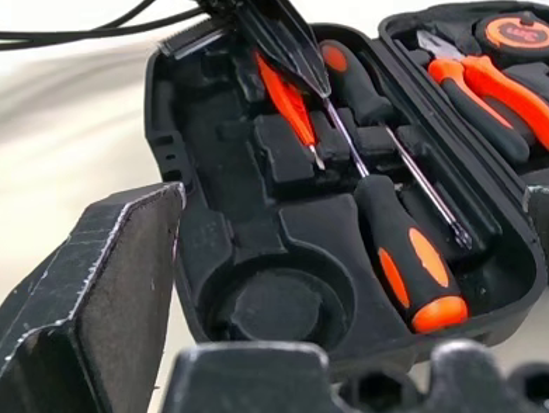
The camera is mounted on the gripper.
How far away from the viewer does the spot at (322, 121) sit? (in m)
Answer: Somewhere near 0.300 m.
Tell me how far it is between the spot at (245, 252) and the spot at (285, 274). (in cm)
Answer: Estimated: 2.0 cm.
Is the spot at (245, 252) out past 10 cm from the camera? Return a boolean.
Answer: True
